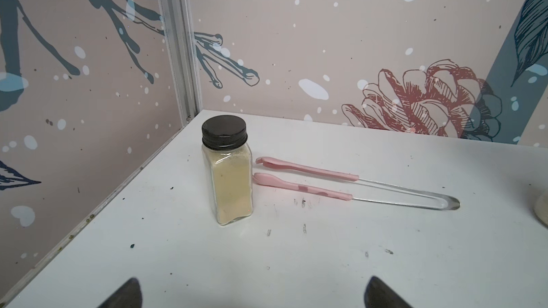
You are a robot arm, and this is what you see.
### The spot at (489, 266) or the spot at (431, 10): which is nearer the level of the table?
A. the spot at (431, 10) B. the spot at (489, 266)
B. the spot at (489, 266)

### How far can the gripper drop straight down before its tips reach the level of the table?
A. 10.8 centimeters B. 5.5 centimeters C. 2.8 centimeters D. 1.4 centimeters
A. 10.8 centimeters

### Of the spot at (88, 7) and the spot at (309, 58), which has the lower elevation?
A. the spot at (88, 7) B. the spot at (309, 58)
B. the spot at (309, 58)

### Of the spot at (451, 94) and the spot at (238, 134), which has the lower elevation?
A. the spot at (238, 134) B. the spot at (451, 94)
B. the spot at (451, 94)

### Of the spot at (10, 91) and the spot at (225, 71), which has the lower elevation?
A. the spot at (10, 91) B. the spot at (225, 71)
B. the spot at (225, 71)

